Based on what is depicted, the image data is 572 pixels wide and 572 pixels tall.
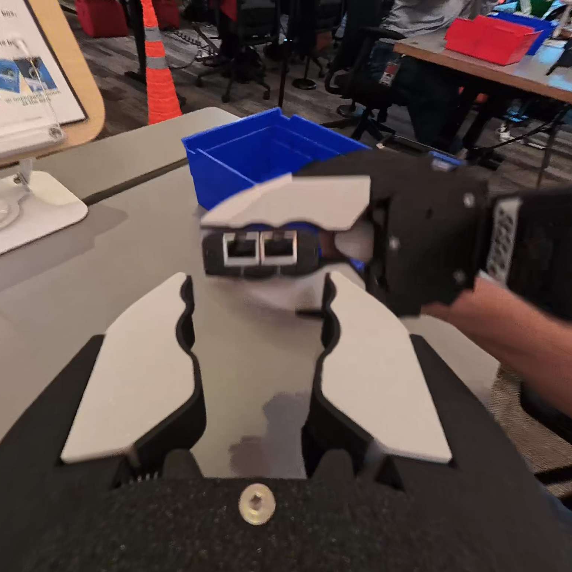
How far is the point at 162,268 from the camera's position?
0.385 m

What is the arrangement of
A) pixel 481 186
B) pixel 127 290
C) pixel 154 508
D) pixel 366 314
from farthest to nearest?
1. pixel 127 290
2. pixel 481 186
3. pixel 366 314
4. pixel 154 508

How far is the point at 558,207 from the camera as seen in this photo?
0.333 ft

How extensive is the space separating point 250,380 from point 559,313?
25.6 centimetres

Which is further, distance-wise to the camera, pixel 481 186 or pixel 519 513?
pixel 481 186

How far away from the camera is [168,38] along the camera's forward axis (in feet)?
11.654

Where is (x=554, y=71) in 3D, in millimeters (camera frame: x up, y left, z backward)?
(882, -1092, -1381)

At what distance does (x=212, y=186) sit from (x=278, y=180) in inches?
11.81

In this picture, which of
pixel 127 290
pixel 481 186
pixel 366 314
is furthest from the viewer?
pixel 127 290

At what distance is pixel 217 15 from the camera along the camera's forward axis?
7.145ft

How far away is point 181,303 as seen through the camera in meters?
0.100

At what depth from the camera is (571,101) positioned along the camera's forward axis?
1203 millimetres

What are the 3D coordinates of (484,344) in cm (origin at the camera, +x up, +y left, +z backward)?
(-5.0, -16.2, -26.3)

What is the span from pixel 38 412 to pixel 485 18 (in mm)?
1996

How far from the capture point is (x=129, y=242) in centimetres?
40.5

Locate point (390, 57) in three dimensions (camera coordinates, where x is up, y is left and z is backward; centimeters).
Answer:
(128.5, -56.8, -180.0)

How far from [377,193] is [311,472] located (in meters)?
0.234

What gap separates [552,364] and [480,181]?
7.34 inches

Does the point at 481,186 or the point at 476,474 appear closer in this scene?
the point at 476,474

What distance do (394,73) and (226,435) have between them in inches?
84.09

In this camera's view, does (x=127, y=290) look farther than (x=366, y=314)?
Yes

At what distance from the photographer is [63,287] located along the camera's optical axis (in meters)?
0.339

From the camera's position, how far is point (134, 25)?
7.479ft
